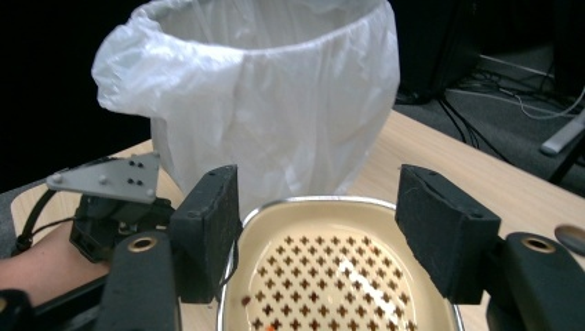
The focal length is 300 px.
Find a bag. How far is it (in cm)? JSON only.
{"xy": [258, 79], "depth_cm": 19.3}
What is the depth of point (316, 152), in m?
0.245
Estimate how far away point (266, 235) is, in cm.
24.0
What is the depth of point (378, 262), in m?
0.228
